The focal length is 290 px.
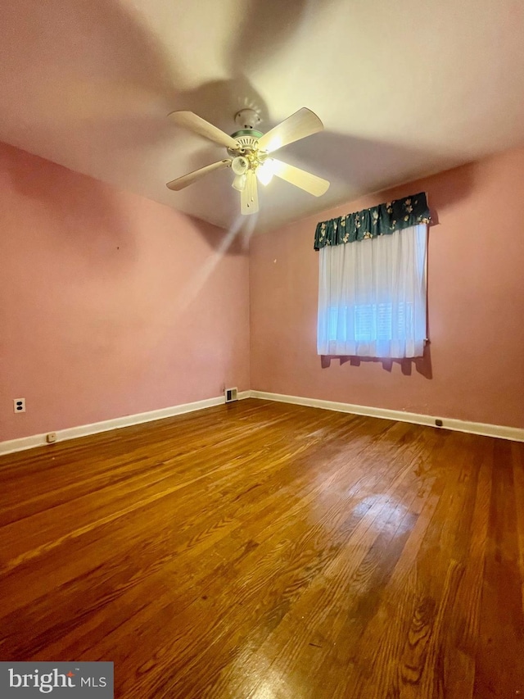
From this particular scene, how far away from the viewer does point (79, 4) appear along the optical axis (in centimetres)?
127

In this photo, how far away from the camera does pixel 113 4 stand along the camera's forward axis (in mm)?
1271

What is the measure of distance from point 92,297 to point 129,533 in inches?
83.3

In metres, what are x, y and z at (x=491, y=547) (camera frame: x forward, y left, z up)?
(1.16, -0.91, -0.79)

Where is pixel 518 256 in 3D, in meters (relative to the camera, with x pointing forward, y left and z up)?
(2.32, -2.04, 0.73)

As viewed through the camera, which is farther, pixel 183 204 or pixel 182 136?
pixel 183 204

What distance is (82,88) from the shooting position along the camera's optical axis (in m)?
1.67

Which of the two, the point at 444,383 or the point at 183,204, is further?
the point at 183,204

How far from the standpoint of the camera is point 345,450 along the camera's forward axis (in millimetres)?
2188

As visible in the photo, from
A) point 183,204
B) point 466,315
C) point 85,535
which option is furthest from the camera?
point 183,204

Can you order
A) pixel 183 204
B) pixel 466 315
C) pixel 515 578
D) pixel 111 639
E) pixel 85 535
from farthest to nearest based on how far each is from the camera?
1. pixel 183 204
2. pixel 466 315
3. pixel 85 535
4. pixel 515 578
5. pixel 111 639

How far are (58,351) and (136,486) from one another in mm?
1478

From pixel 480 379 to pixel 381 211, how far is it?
1809mm

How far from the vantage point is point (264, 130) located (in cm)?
205

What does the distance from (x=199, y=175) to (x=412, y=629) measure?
2480mm

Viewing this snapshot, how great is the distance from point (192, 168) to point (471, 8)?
191cm

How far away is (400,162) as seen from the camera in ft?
8.04

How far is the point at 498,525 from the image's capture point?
1299 millimetres

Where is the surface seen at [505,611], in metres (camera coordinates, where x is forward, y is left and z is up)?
(0.88, -0.74, -0.79)

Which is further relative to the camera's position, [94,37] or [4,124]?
[4,124]

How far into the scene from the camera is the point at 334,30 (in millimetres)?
1386

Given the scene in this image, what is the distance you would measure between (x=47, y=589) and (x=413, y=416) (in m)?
2.88

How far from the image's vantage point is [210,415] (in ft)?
10.7
